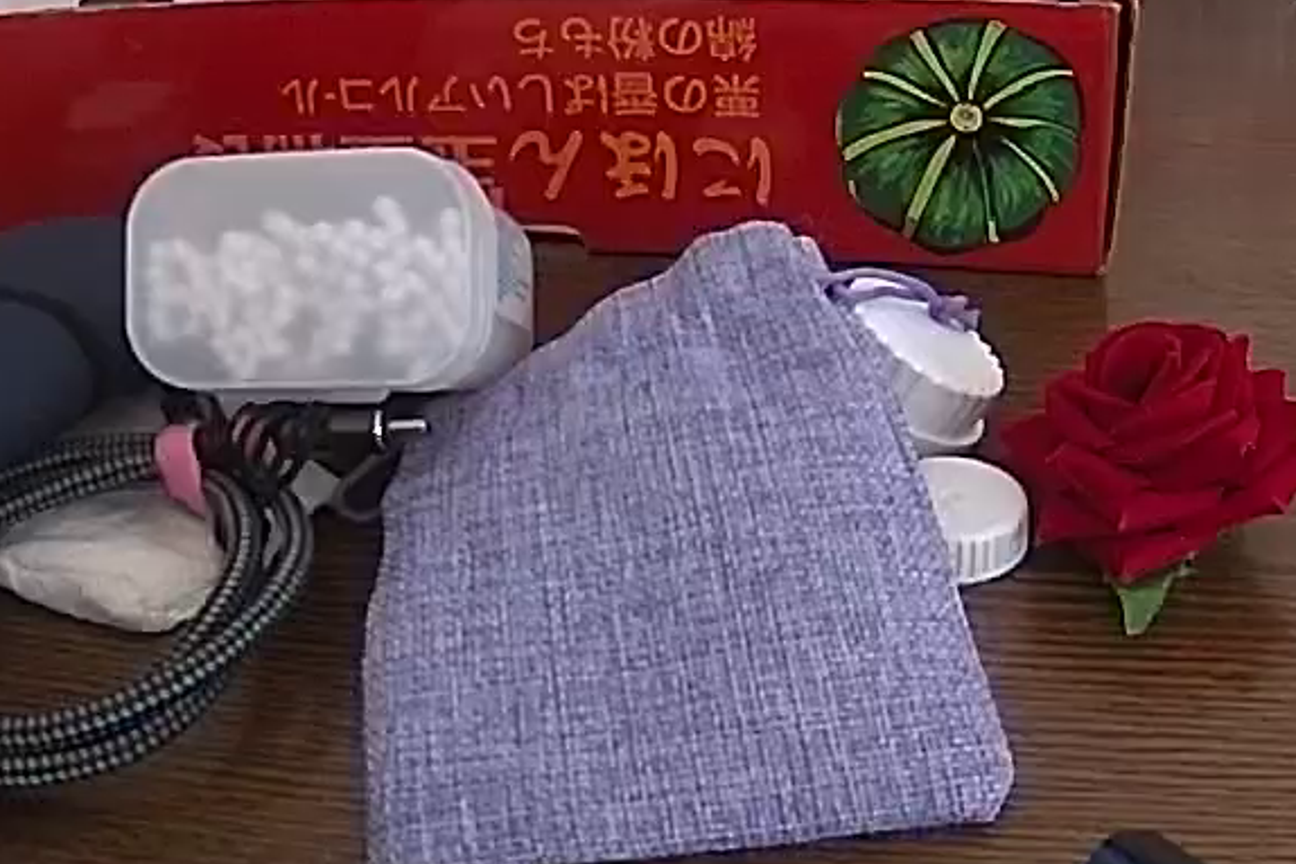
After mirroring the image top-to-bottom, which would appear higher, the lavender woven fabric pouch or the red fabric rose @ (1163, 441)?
the lavender woven fabric pouch
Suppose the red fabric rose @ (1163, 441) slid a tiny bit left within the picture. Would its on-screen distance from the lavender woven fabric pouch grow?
no
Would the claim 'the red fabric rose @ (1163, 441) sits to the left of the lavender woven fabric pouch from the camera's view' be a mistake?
yes
